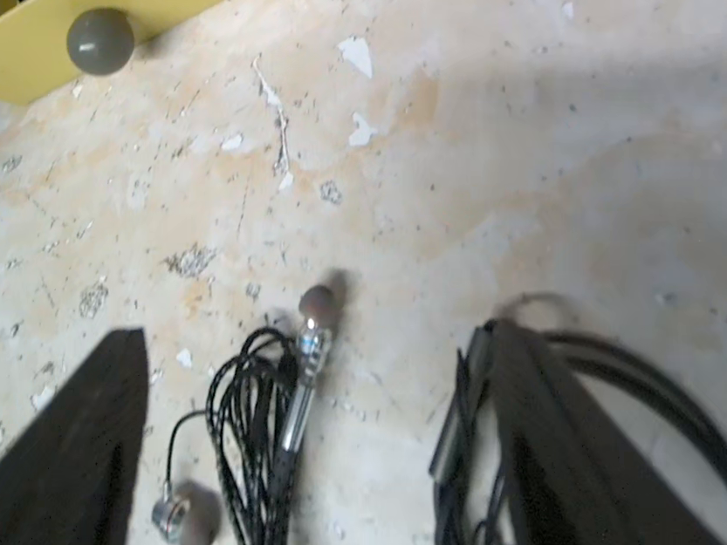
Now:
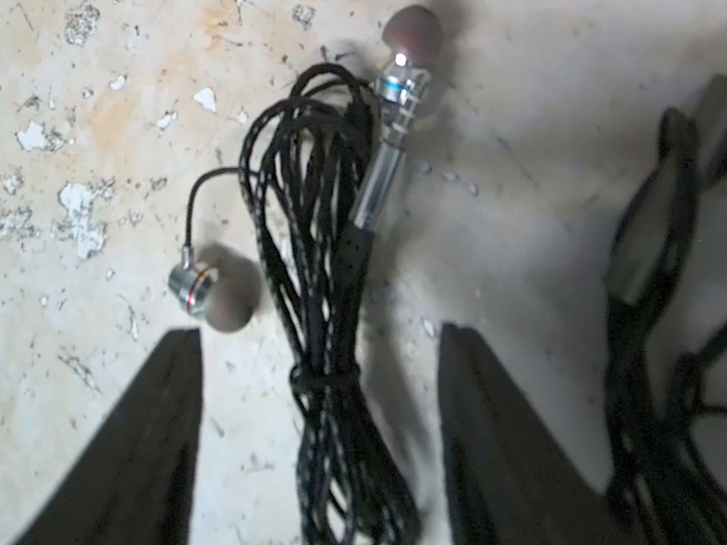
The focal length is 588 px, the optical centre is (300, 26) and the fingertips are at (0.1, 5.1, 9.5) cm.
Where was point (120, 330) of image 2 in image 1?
out of view
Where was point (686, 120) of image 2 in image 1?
[464, 360]
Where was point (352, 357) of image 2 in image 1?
out of view
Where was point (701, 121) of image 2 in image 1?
[470, 361]
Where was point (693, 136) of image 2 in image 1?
[467, 373]
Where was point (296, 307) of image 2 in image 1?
[244, 518]
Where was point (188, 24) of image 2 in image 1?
[174, 299]
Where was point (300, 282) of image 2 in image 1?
[247, 497]
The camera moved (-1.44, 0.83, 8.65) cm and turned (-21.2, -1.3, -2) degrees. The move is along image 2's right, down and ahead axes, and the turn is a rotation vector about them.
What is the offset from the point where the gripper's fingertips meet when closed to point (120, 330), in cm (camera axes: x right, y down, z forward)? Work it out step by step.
Match in image 1: out of view, so can't triangulate
Estimated depth ≈ 16.5 cm
Right of the camera ≈ -5.1 cm
Down from the camera ≈ 8.0 cm
Offset = (right, down, depth) - fingertips = (-5.1, 8.0, 16.5) - (0.1, 5.1, 9.5) = (-5.2, 2.9, 7.0) cm
Between the fingers? no
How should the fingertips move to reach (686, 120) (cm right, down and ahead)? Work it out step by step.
Match in image 1: (464, 360)
Lens distortion: small
Without the rotation = (464, 360) rotated by (21.2, 1.3, 2) degrees = (451, 119)
Shift in x = 451 - 686 = -235 px
Pixels from centre = 451 - 300 = 151 px
Depth = (focal length × move right - pixels from centre × move ahead) / shift = (588 × (-1.44) - 151 × 8.65) / (-235) = (-846.72 - 1306.15) / (-235) = -2152.87 / (-235) = 9.2 cm
Right of the camera = (x - centre x) × depth / focal length = (686 - 300) × 9.2 / 588 = 6.0 cm
Down from the camera = (y - centre y) × depth / focal length = (120 - 26) × 9.2 / 588 = 1.5 cm
Offset = (right, down, depth) - fingertips = (6.0, 1.5, 9.2) - (0.1, 5.1, 9.5) = (5.9, -3.6, -0.3) cm
Between the fingers? no
